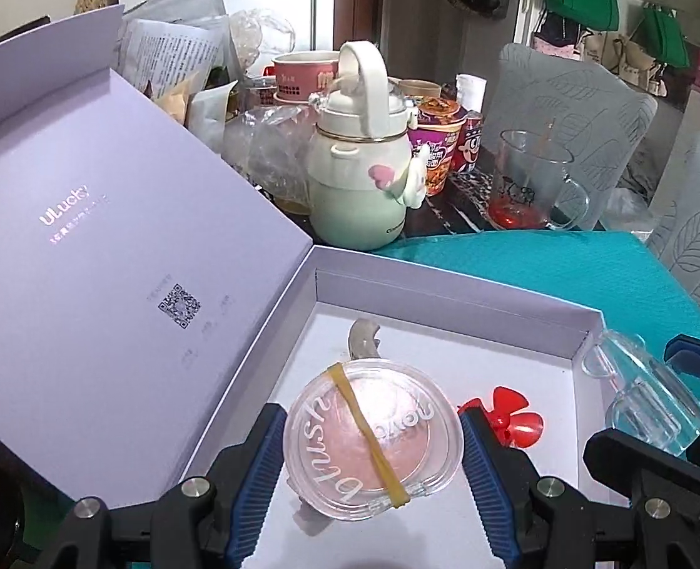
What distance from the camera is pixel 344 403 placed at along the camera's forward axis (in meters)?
0.11

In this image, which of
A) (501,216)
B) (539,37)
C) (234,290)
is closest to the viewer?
(234,290)

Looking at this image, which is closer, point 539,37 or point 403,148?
point 403,148

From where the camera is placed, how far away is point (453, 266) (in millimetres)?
339

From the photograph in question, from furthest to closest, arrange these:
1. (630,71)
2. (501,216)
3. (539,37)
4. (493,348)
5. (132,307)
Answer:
(630,71), (539,37), (501,216), (493,348), (132,307)

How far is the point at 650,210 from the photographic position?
1380mm

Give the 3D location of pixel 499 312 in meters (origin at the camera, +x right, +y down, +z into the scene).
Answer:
(0.109, 0.019, 0.266)

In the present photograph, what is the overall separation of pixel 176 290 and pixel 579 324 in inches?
10.65

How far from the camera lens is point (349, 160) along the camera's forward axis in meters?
0.31

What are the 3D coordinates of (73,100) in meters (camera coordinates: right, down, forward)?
(-0.188, -0.128, 0.188)

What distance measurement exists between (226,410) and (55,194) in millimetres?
154

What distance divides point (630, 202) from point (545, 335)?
1.72 meters

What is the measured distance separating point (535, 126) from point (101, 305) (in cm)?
86.6

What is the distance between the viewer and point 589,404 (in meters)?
0.22

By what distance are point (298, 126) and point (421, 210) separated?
20.1cm

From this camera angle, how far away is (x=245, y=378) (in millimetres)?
205

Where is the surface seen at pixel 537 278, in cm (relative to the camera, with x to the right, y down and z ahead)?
(17.9, -0.8, 33.6)

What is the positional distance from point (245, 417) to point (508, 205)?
0.34 metres

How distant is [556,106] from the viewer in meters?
0.69

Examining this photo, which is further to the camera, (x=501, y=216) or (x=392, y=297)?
(x=501, y=216)

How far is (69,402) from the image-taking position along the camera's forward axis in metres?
0.13

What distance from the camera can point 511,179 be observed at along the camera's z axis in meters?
0.37
